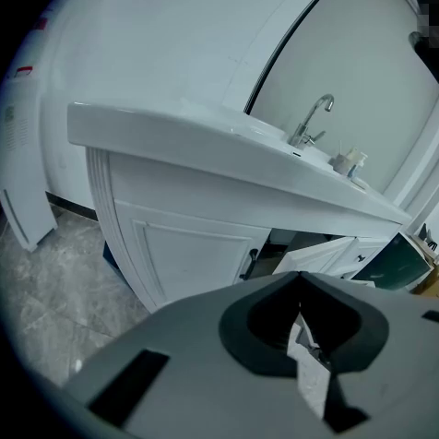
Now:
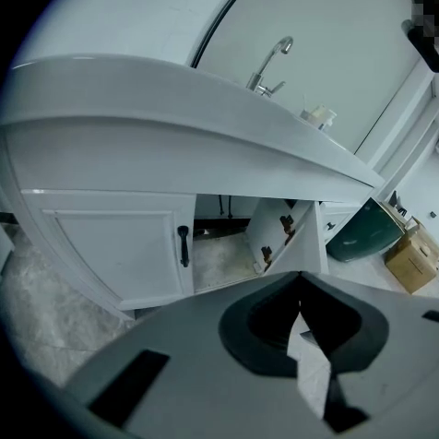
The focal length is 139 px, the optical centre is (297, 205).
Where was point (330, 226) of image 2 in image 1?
[360, 258]
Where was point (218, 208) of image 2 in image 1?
hidden
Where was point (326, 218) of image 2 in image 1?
[358, 251]
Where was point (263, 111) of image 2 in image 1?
[330, 183]
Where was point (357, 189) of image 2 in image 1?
[385, 226]
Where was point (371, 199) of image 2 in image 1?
[399, 234]
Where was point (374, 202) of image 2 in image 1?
[402, 237]
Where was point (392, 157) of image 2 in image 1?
[421, 189]
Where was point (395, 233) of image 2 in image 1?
[423, 268]
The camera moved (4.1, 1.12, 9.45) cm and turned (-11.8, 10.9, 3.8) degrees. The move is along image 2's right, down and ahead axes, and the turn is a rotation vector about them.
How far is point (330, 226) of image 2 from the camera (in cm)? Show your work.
In image 1: (360, 258)
Lens distortion: too large to triangulate
Depth: about 51.3 cm
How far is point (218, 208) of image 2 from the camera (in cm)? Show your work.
In image 1: hidden, so can't triangulate
Depth: about 66.9 cm
